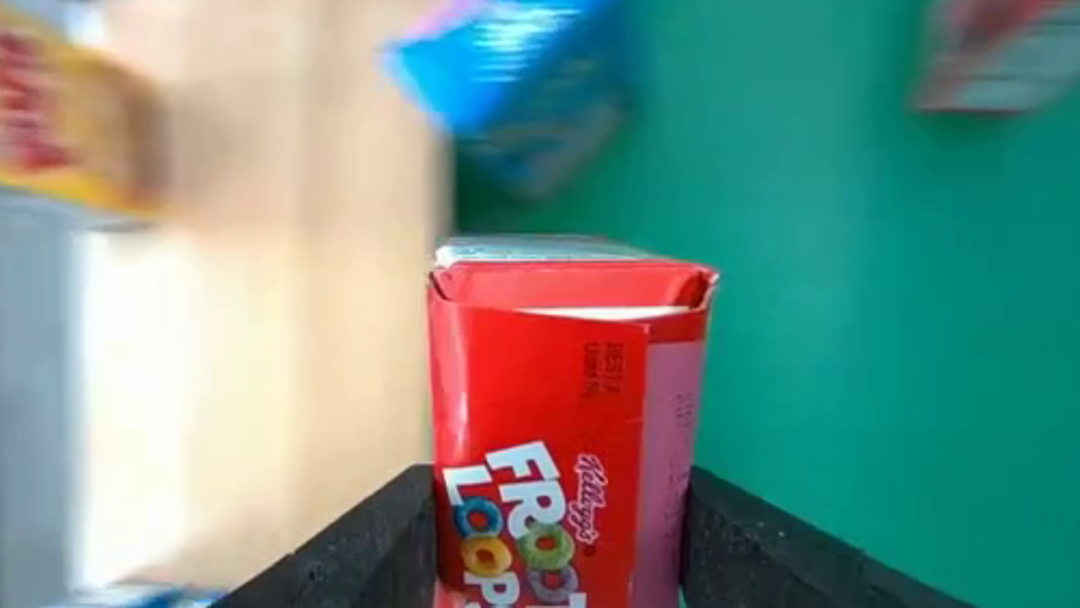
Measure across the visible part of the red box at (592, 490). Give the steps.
Actual size ≈ 3.4 cm
Edges: (435, 483), (681, 495)
Size in pixels = √((681 − 435)² + (495 − 483)²) = 246 px
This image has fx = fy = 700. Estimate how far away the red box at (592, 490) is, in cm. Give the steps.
Depth = focal length × actual size ÷ size in pixels = 700 × 3.4 ÷ 246 = 9.7 cm
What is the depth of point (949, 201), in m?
0.30
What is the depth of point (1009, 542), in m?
0.30
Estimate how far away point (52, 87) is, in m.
0.28
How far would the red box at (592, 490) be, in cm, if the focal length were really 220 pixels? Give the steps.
Depth = focal length × actual size ÷ size in pixels = 220 × 3.4 ÷ 246 = 3.0 cm
